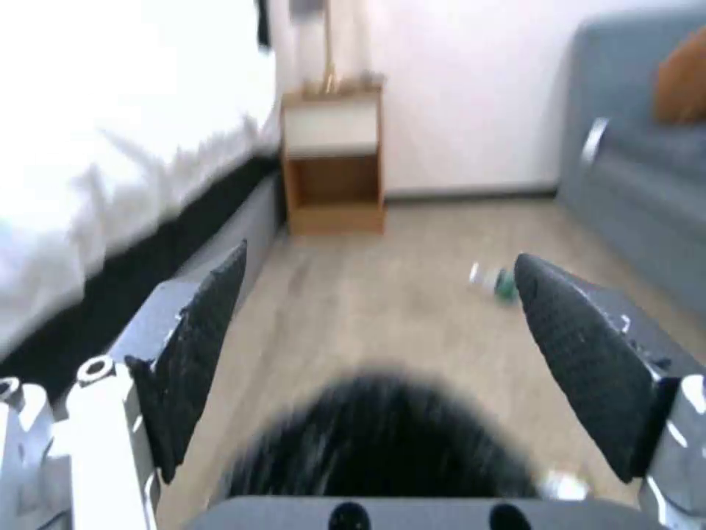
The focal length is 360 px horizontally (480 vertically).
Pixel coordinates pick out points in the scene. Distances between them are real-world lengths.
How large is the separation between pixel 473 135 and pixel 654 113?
65.2cm

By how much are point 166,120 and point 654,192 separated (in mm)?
1269

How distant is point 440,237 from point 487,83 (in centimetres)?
59.9

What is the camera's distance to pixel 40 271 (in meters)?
0.446

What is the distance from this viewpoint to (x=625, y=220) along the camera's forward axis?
3.811ft

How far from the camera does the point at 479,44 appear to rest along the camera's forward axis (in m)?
1.561

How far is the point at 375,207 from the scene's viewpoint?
1.503m

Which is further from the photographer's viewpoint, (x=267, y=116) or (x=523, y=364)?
(x=267, y=116)

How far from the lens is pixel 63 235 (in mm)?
474

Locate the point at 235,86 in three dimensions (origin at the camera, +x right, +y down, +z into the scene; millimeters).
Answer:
(-350, -398, 1066)

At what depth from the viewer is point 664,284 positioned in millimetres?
996

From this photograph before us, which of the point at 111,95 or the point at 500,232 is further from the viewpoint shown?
the point at 500,232

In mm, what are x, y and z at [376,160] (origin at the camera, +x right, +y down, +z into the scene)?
(103, -356, 1634)

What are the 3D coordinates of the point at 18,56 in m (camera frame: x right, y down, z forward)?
(-0.437, -0.205, 0.466)

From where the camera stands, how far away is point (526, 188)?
1.713 meters

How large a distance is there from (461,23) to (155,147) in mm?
1361

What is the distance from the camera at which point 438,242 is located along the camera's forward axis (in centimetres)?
141.2

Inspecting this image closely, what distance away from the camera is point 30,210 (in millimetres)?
431

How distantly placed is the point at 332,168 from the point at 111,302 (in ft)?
3.864

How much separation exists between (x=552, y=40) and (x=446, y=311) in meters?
1.121

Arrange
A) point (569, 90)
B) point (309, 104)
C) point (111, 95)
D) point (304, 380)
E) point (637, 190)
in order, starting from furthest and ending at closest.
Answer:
point (569, 90), point (309, 104), point (637, 190), point (304, 380), point (111, 95)

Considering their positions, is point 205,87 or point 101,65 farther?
point 205,87

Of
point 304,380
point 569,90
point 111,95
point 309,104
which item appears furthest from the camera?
point 569,90
